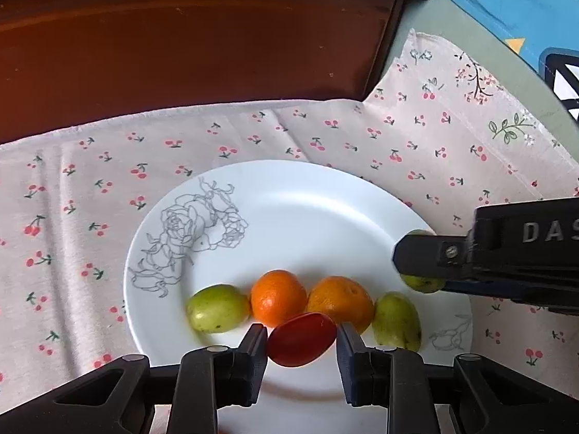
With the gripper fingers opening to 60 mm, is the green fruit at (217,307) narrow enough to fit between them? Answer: Yep.
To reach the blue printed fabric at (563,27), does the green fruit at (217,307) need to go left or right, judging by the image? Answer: Right.
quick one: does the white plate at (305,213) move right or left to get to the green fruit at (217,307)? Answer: Left.
